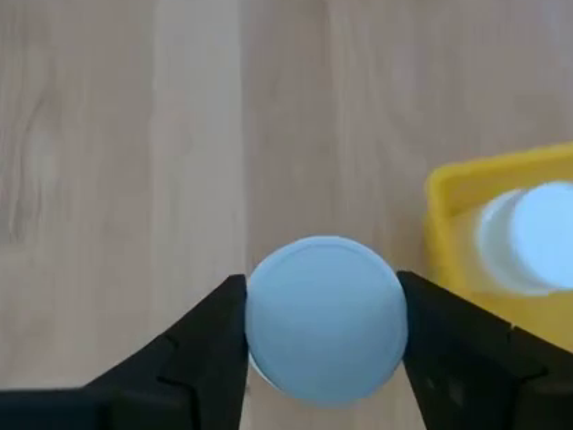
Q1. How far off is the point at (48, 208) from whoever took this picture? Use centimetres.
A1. Around 21.0 centimeters.

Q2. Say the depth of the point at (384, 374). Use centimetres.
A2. Around 8.9 centimeters.

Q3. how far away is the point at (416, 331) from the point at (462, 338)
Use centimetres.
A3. Around 1.8 centimeters.

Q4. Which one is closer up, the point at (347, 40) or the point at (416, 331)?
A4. The point at (416, 331).

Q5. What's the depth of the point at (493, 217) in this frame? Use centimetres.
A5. Around 15.6 centimeters.

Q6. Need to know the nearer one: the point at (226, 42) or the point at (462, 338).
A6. The point at (462, 338).

